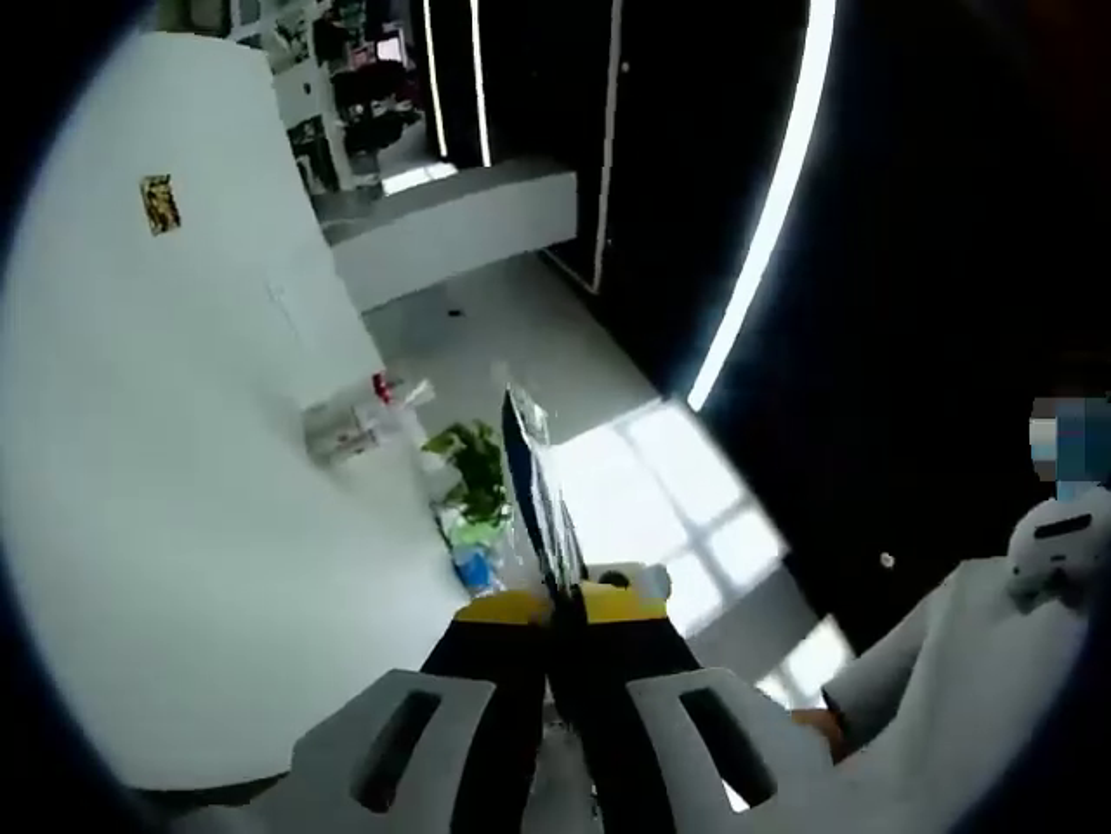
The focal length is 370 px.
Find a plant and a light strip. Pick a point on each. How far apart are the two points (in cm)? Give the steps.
Plant: at (473, 450), depth ≈ 116.0 cm
Light strip: at (483, 148), depth ≈ 405.1 cm
Offset in the image plane ≈ 392.6 cm
Depth offset = 405.1 - 116.0 = 289.1 cm
Total distance = √(offset in the image plane² + depth offset²) = √(392.6² + 289.1²) = 487.6 cm
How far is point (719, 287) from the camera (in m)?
2.584
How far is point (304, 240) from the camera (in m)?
0.631
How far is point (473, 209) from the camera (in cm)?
253.3
